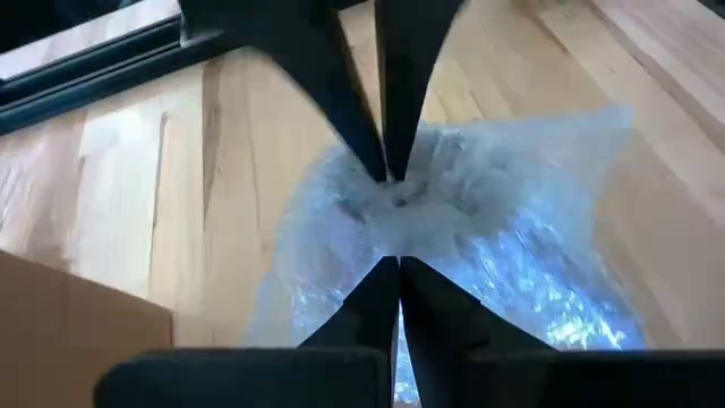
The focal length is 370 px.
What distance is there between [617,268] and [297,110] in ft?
0.939

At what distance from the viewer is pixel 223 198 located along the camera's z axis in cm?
31.7

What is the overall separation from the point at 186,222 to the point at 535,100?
310 millimetres

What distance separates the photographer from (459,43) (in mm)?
351

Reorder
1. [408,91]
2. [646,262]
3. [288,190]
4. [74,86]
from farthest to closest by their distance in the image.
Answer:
[74,86] → [288,190] → [646,262] → [408,91]

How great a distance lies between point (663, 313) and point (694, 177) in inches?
3.93

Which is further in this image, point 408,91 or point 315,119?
point 315,119

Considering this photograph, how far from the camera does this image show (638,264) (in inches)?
8.71

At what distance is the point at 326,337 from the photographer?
60 mm

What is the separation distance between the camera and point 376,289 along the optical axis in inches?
3.18

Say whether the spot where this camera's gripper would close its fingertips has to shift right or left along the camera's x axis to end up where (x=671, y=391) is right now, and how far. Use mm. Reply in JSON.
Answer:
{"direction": "right", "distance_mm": 20}

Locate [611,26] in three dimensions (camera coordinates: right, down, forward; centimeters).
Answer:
(21.7, -16.0, 32.1)

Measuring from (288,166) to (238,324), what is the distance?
13.6 cm

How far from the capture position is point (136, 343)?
22.9 centimetres

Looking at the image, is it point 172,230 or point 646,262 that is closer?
point 646,262

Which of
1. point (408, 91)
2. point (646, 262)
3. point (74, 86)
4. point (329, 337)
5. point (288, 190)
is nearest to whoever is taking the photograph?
point (329, 337)

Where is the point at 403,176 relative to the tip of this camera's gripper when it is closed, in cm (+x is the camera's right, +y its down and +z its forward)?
(0.5, -3.2, 3.9)

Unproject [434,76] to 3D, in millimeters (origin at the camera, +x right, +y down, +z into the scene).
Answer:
(63, -120, 336)

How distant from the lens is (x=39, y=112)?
1.389 feet

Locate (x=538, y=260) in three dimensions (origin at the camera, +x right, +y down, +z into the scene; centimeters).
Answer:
(11.0, 3.3, 23.3)

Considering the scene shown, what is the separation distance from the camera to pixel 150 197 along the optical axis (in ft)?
1.104

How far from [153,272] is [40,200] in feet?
0.604

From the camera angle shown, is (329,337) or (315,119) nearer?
(329,337)

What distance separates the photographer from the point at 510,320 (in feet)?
0.714

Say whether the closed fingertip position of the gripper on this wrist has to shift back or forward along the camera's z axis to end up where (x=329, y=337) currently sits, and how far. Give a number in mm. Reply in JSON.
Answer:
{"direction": "back", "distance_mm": 49}

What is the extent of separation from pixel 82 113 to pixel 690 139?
58.7 centimetres

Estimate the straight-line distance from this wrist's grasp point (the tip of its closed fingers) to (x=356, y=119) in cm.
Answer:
5.1
